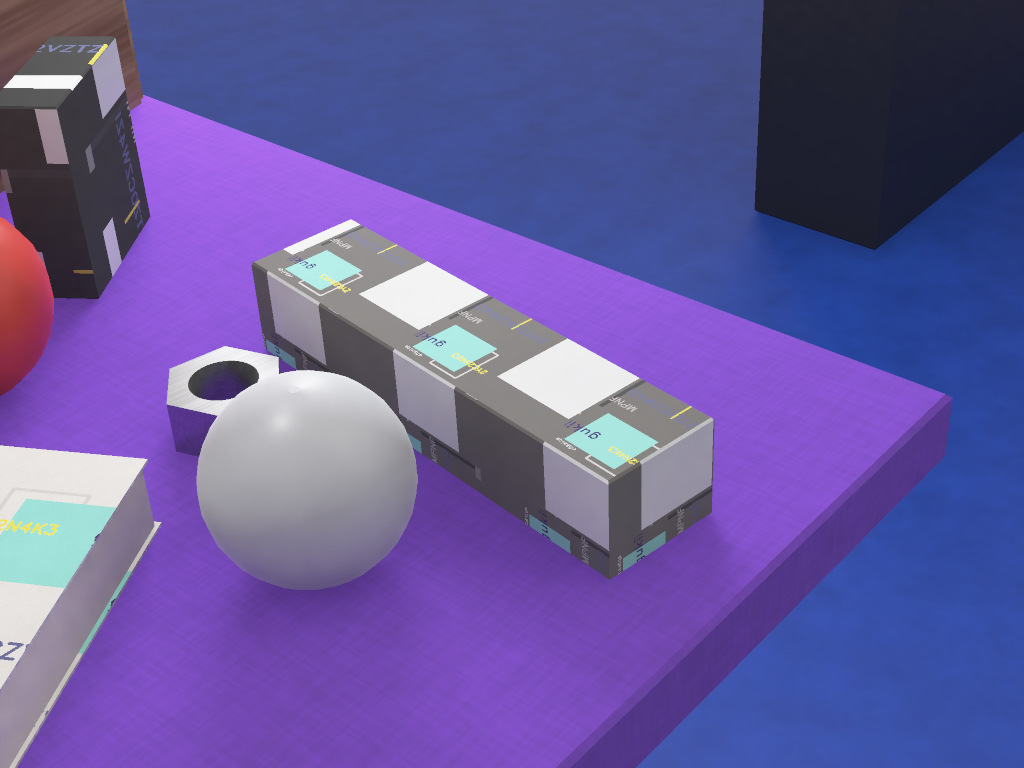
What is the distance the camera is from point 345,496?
18.15 inches

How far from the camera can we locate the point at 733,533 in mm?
512

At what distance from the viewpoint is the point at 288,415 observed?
464 mm

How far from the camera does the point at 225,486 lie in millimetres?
465

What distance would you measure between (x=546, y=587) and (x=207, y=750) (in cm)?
11.4

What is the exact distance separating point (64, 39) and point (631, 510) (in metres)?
0.330

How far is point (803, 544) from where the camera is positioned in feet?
1.676

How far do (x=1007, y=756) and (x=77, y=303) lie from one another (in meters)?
0.996

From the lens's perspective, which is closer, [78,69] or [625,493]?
[625,493]

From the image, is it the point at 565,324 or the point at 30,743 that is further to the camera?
the point at 565,324

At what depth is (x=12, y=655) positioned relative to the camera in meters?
0.442

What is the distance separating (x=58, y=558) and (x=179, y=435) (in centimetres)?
9.0

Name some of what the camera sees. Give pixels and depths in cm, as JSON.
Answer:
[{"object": "ball", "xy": [307, 480], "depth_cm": 45.8}]

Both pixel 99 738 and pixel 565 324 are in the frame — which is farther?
pixel 565 324

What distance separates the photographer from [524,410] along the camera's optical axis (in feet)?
1.661

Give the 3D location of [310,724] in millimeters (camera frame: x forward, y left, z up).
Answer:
(452, 57, -96)

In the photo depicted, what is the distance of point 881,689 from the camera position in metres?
1.437

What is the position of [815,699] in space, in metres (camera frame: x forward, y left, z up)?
(1.431, -0.270, -0.281)
